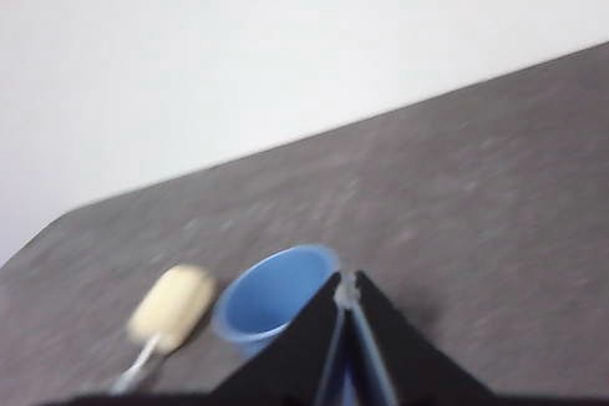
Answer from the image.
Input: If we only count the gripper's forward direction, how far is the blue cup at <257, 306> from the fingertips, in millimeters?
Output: 208 millimeters along the approach axis.
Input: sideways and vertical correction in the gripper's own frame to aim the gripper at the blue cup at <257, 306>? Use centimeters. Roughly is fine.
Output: Move 6 centimeters to the left and 15 centimeters down.
